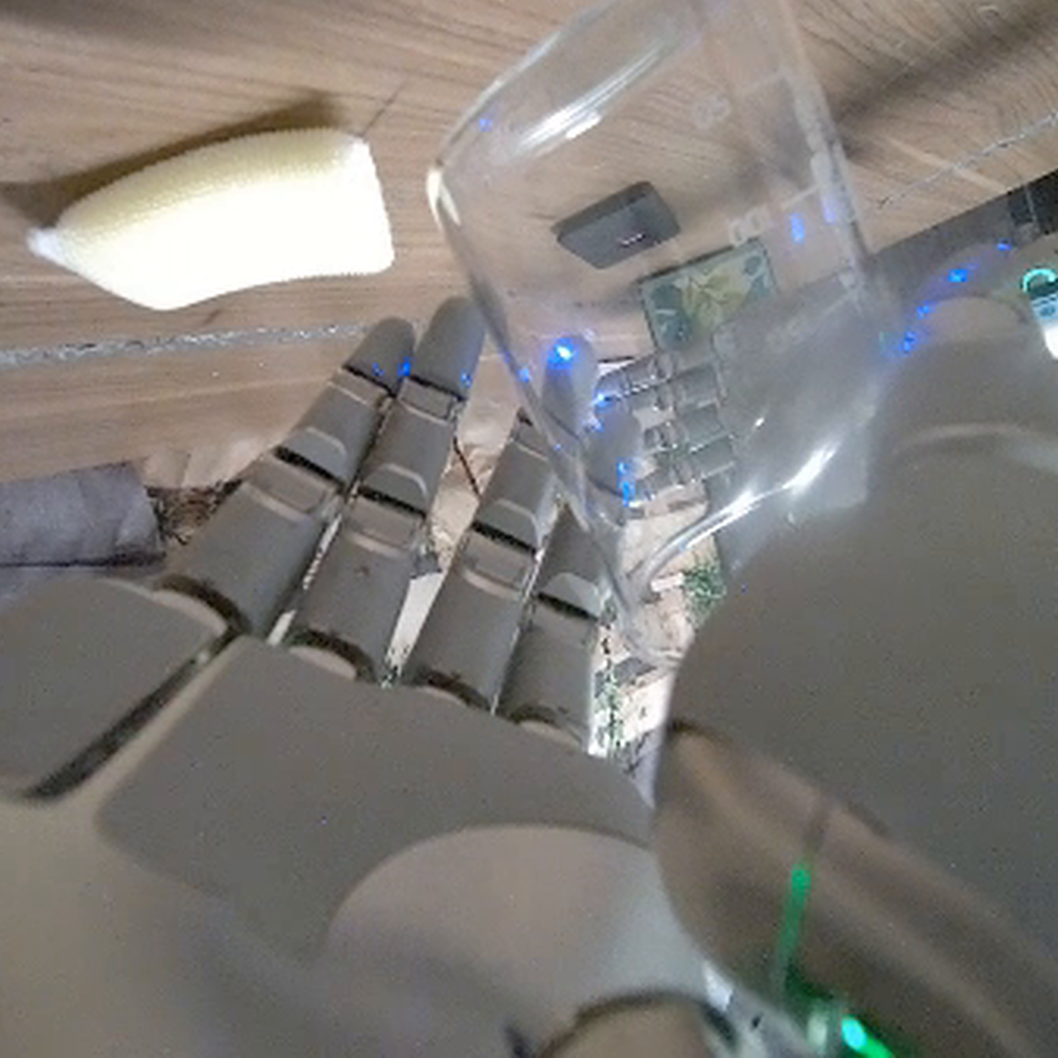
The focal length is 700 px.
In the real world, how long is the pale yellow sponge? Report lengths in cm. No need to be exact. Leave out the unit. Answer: 10
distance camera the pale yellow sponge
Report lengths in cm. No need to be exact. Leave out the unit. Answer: 22
